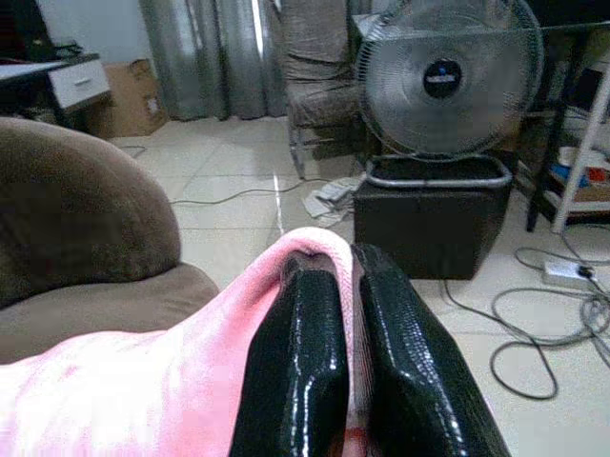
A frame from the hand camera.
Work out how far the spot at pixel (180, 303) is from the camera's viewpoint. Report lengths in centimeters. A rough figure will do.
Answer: 70 cm.
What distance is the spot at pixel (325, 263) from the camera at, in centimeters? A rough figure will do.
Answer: 9 cm.
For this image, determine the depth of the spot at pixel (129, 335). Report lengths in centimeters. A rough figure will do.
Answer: 19 cm.
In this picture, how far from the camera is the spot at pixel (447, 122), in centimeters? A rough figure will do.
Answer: 100 cm.
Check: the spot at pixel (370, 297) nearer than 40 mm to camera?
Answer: No.
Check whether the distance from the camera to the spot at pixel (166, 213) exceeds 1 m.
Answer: No.
